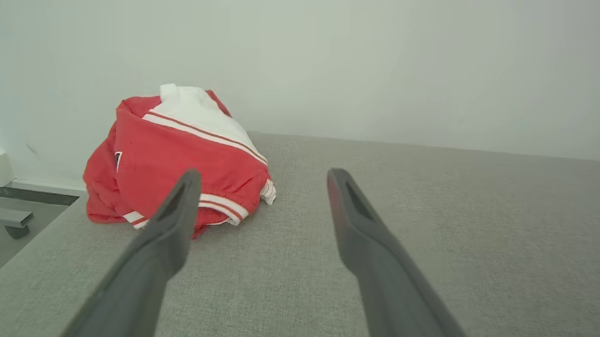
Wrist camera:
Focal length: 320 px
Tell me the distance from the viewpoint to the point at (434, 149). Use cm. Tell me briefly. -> Somewhere near 49.5cm.
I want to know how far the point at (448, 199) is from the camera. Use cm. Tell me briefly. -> Estimated at 36.8cm.
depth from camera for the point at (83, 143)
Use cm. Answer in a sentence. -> It's 73.2cm away.
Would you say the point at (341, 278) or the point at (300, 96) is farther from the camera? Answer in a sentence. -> The point at (300, 96) sits farther back.
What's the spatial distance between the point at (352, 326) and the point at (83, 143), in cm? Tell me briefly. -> Approximately 78.9cm.
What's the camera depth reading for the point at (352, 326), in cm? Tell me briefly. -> Looks like 23.6cm.
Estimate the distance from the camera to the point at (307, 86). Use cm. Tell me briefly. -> Maybe 64.3cm.
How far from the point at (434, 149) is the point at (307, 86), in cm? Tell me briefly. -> Around 27.4cm, point to point.
